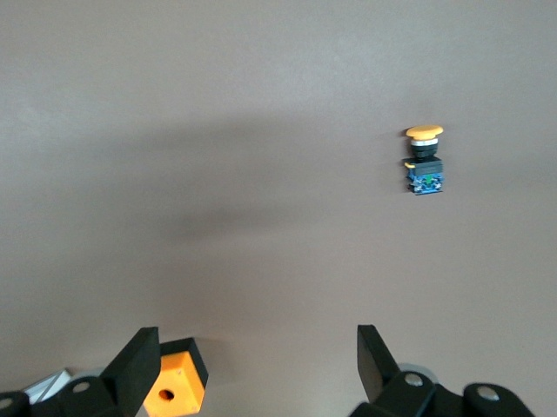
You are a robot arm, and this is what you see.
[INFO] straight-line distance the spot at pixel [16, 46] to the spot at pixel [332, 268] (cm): 47
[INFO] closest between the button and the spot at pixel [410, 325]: button
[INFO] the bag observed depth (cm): no bag in this image
